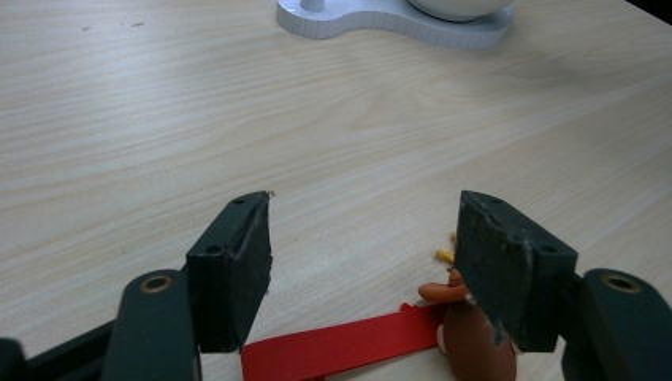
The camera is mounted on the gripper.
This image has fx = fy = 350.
Query: distance from camera to the red-ribboned charm at <349, 346> in mm?
Result: 135
Query: Judge whether the surface at <622, 100> lies more than 100 mm away from the camera.
Result: Yes.
Query: Which one is farther, camera-wise: the surface at <358, 238> or the surface at <515, 142>?
Result: surface at <515, 142>
Query: What's the distance to the surface at <606, 105> from the camera position in mm?
Result: 302
Query: please estimate depth for the surface at <274, 265>
Give it in mm.
Result: 155
Query: Figure out whether the surface at <145, 100> or the surface at <473, 251> is nearer the camera.
Result: surface at <473, 251>
